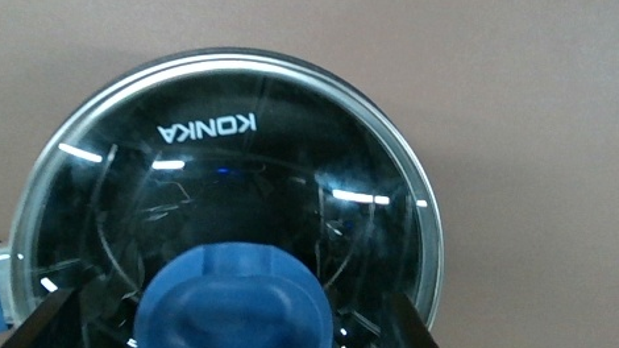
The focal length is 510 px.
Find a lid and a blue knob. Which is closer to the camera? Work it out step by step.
Lid: at (236, 169), depth ≈ 18.5 cm
Blue knob: at (236, 319), depth ≈ 15.8 cm
Comparison: 15.8 < 18.5
Closer: blue knob
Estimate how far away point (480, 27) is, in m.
0.290
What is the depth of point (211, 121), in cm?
18.6
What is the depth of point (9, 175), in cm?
28.1
